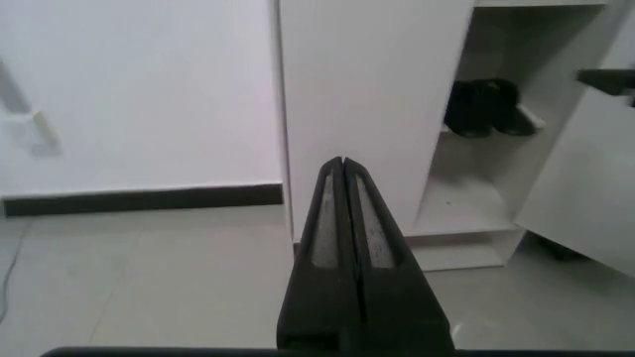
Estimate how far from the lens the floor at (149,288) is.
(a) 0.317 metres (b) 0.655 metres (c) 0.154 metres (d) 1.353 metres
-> b
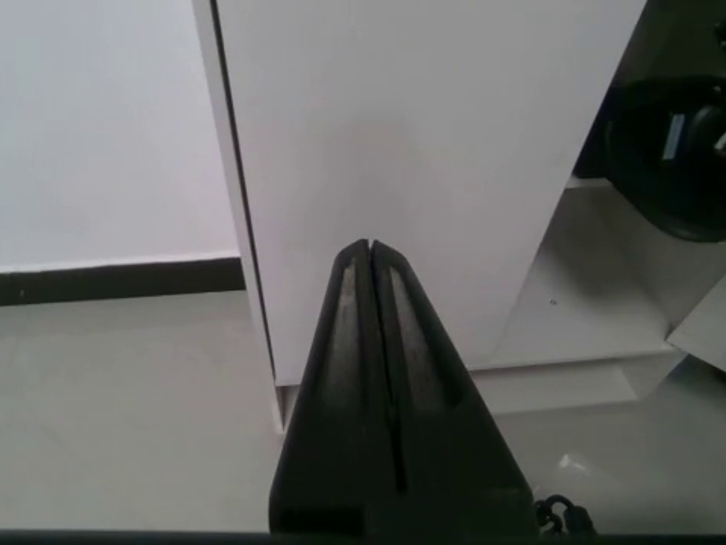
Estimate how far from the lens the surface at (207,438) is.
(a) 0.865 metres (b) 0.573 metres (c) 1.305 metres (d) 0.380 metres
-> b
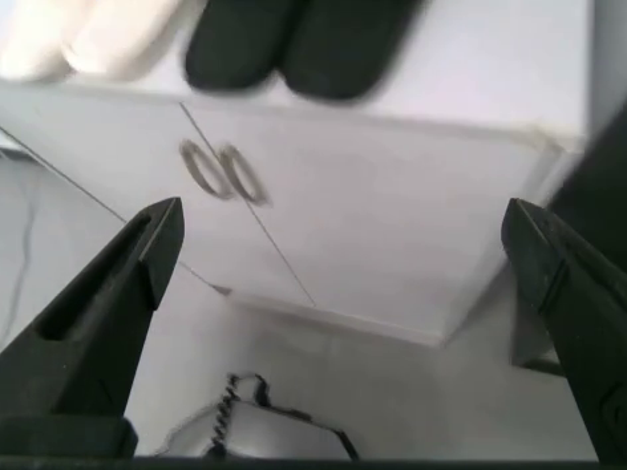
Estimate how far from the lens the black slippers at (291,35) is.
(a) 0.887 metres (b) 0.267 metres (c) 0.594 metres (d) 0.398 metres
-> d
